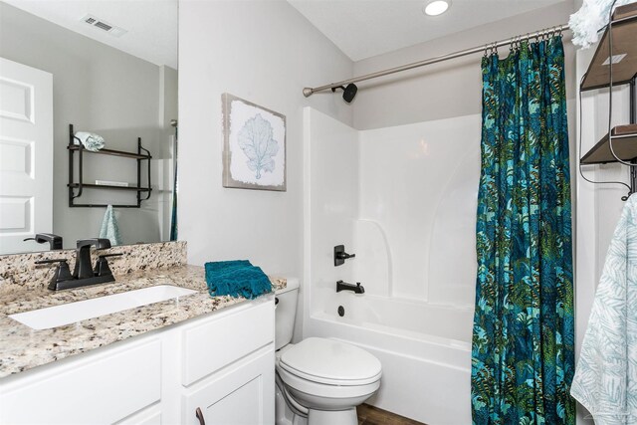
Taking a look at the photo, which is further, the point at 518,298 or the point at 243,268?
the point at 518,298

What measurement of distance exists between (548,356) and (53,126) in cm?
230

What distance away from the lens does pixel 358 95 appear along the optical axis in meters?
2.95

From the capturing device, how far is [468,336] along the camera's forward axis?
228 centimetres

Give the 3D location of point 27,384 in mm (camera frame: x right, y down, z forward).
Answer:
(-532, 315, 591)

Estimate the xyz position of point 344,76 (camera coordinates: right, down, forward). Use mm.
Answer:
(231, -1193, 2828)

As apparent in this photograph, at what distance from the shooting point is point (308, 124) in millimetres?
2250

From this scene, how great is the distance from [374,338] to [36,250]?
1632 mm

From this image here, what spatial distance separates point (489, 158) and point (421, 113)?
1001 millimetres

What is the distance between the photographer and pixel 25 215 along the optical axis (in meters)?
1.02

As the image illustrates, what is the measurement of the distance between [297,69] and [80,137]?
147cm

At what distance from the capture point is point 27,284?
0.99m

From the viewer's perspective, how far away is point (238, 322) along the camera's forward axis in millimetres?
1030

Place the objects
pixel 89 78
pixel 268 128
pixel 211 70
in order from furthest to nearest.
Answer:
pixel 268 128 > pixel 211 70 > pixel 89 78

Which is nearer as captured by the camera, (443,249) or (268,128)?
(268,128)

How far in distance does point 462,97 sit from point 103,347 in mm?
2639

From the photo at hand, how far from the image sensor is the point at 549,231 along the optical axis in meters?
1.63

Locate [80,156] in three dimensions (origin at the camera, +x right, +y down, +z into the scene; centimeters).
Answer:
(-83, -20, 113)

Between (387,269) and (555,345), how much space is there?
1.28 metres

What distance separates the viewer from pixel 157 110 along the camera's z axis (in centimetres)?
137

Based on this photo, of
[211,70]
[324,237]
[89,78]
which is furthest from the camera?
[324,237]

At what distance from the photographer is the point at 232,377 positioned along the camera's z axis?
39.8 inches

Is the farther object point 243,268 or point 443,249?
point 443,249
